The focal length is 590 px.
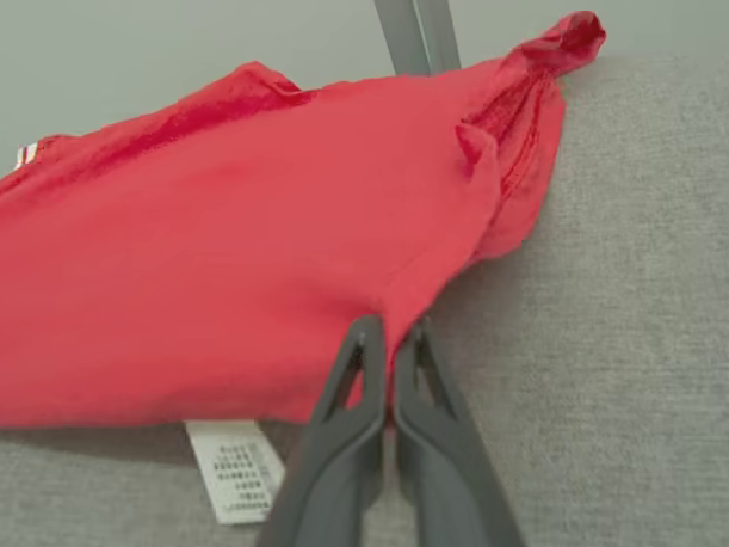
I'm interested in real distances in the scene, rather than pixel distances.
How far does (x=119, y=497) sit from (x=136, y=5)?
0.661m

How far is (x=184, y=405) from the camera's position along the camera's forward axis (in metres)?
0.172

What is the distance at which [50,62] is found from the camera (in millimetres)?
769

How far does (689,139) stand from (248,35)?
0.563 meters

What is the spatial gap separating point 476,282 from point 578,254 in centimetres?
3.5

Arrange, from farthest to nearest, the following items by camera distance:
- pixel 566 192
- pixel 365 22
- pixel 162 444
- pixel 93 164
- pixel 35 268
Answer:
pixel 365 22 > pixel 93 164 > pixel 35 268 > pixel 566 192 > pixel 162 444

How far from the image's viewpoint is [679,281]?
176 mm

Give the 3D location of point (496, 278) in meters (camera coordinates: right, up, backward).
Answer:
(0.044, -0.002, -0.198)

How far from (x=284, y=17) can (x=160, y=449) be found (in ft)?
1.898

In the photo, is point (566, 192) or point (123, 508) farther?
point (566, 192)

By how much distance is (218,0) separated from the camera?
658 millimetres

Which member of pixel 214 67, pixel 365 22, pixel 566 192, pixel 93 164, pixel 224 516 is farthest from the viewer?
pixel 214 67

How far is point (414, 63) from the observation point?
65.6 cm

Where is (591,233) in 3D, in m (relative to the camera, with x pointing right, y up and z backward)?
(0.077, 0.014, -0.202)

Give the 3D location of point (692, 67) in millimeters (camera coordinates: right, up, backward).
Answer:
(155, 98, -278)

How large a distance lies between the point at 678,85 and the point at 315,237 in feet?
0.609

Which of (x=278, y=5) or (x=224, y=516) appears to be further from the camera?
(x=278, y=5)

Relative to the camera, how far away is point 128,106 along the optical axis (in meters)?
0.785

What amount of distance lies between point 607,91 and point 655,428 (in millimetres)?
188

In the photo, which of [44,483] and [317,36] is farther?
[317,36]

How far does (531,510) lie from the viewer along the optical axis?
0.457 feet

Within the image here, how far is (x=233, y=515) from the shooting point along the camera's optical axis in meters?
0.159

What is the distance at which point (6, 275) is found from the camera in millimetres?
261
